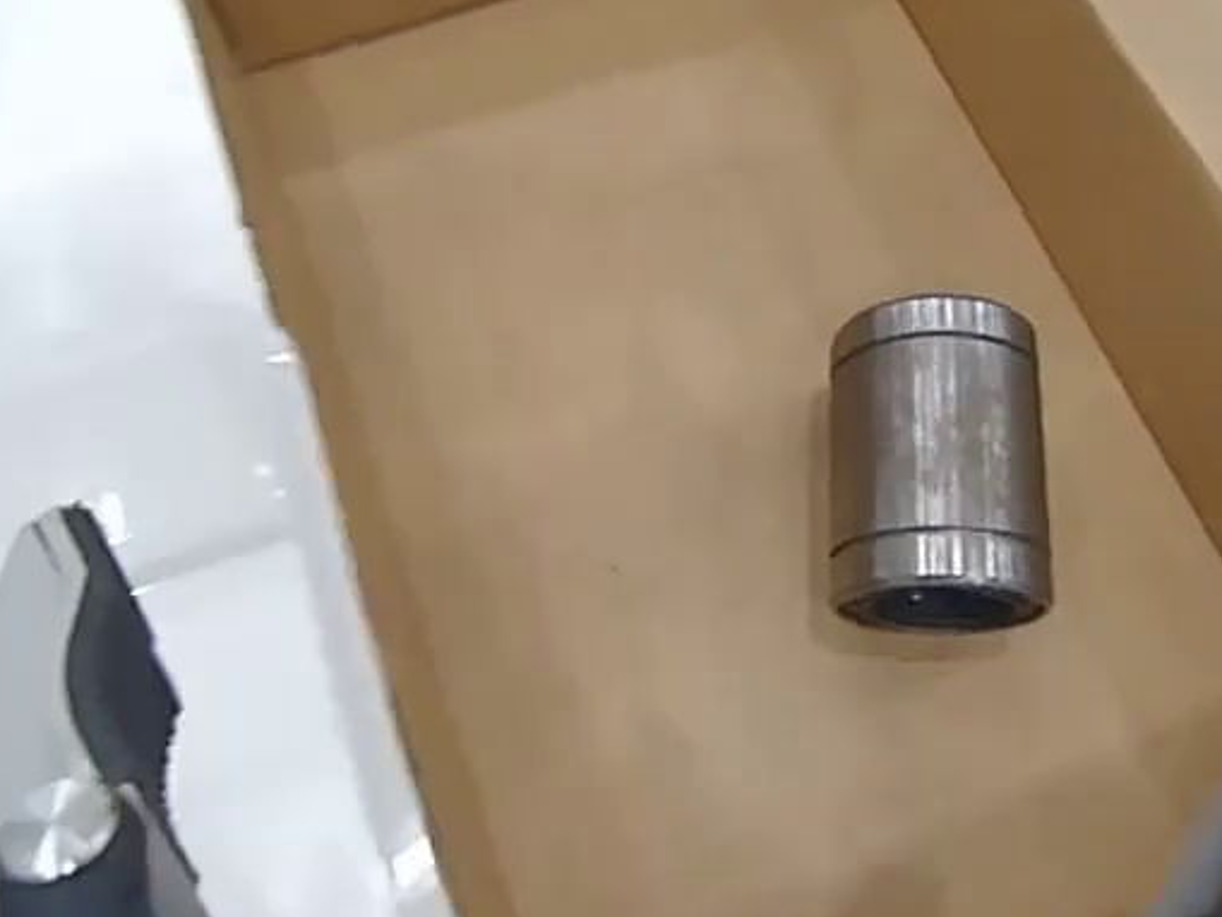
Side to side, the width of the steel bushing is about 5.0 cm.
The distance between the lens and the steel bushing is 25.3 cm.
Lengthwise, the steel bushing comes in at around 8.1 cm.
